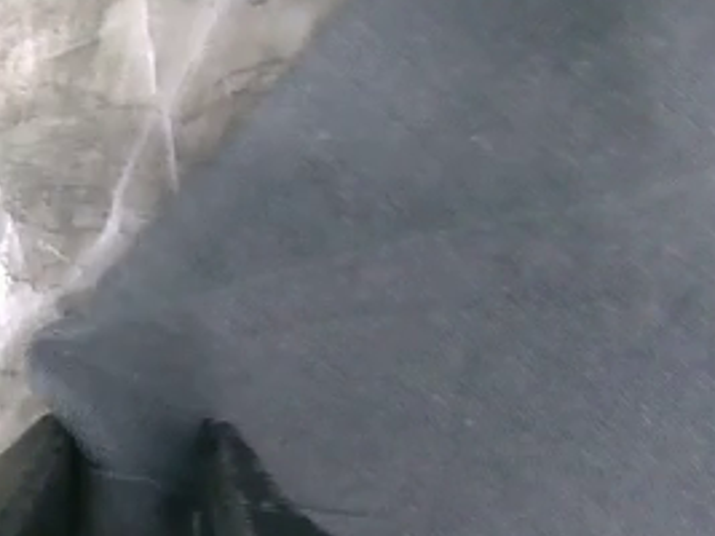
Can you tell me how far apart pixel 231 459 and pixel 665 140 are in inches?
2.62

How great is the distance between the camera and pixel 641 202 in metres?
0.141

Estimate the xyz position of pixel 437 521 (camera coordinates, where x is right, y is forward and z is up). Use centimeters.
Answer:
(1.1, 15.4, -3.7)

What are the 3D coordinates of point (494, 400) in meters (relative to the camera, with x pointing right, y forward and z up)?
(0.018, 0.148, -0.018)

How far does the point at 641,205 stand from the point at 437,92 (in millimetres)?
30

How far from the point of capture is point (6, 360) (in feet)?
0.462

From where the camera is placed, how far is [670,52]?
5.28 inches

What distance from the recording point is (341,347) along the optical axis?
14.3 centimetres

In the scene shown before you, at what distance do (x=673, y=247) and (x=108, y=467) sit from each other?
0.267ft

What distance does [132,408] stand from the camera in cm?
14.3

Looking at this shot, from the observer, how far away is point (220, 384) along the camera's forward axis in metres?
0.143

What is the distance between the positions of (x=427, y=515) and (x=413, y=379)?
0.022 metres

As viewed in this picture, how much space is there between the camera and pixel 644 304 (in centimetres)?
14.7

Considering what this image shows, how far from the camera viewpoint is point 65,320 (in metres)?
0.140

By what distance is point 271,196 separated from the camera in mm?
136

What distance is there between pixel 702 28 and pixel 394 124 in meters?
0.037

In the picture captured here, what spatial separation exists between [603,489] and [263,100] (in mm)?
74

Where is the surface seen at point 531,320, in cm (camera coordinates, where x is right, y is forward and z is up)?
(2.3, 14.5, -0.7)
